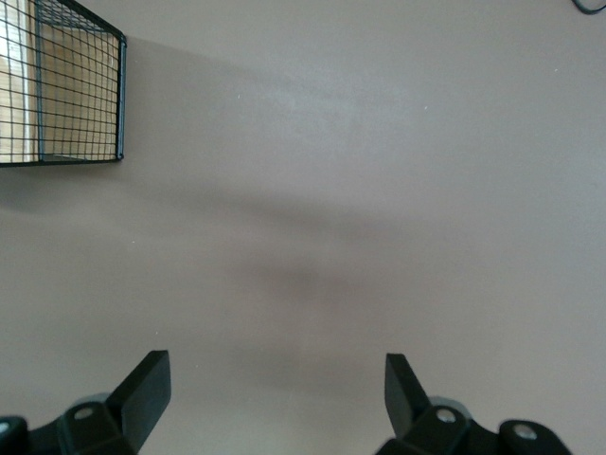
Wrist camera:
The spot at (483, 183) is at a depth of 48 cm.
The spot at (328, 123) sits 47 cm from the camera.
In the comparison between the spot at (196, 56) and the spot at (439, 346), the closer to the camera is the spot at (196, 56).
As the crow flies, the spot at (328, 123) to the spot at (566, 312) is 43 cm.
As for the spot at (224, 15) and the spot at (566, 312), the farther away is the spot at (566, 312).
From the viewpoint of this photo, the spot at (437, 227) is 49 cm away.
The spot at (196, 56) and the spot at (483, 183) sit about 40 cm from each other.
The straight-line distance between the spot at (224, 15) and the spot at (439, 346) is 53 cm.
